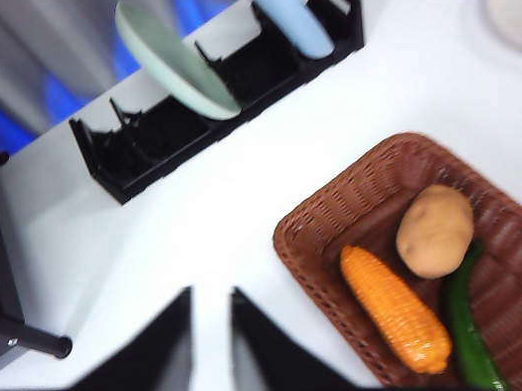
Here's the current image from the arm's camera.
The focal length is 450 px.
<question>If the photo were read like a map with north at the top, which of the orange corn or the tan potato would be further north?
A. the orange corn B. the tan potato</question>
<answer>B.</answer>
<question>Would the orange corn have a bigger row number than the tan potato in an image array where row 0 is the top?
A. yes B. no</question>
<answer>A.</answer>
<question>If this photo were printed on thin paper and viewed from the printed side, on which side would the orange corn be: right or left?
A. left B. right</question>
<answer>B.</answer>
